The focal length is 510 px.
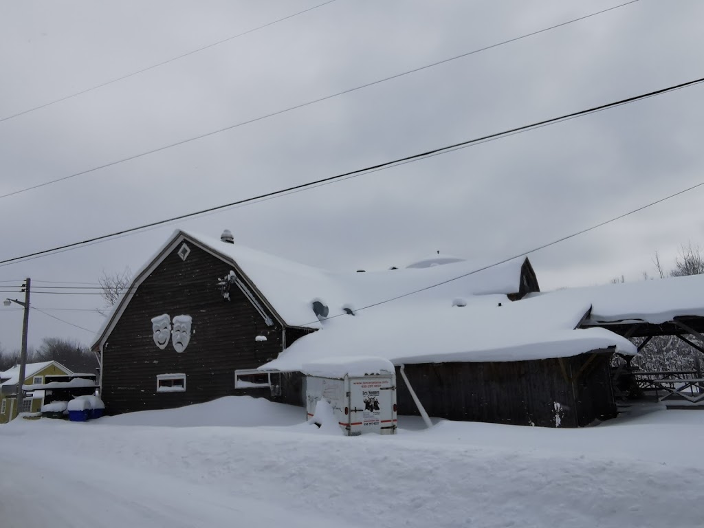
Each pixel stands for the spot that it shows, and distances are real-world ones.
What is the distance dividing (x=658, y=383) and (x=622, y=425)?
1246 centimetres

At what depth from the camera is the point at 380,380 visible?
13719 millimetres

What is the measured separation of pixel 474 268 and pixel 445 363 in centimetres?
1190

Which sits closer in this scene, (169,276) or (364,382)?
(364,382)

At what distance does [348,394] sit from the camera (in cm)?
1305

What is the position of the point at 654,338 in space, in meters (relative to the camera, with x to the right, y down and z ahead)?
(30.02, 7.41, 50.53)

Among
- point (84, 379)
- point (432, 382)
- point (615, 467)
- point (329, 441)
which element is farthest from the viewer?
point (84, 379)

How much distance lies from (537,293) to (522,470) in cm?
2250

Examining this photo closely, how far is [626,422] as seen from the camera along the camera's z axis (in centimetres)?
1506

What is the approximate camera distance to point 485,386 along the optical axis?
627 inches

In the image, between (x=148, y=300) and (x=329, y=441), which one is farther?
(x=148, y=300)

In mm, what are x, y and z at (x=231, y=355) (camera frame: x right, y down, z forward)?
(-5282, 4018, 22266)

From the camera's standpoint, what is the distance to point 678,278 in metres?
19.5

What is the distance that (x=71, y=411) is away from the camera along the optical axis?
79.6 feet

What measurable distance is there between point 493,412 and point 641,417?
4.84m

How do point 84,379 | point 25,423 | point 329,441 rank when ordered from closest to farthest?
point 329,441 < point 25,423 < point 84,379

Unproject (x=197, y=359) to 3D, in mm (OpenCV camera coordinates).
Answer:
(-7009, 4324, 23094)

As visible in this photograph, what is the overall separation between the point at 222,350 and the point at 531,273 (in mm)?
17765

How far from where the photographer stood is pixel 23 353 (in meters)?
28.0

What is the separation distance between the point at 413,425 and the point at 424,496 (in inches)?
354

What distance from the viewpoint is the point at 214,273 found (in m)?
23.4

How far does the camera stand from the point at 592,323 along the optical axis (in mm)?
18266

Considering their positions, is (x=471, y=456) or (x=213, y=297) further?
(x=213, y=297)
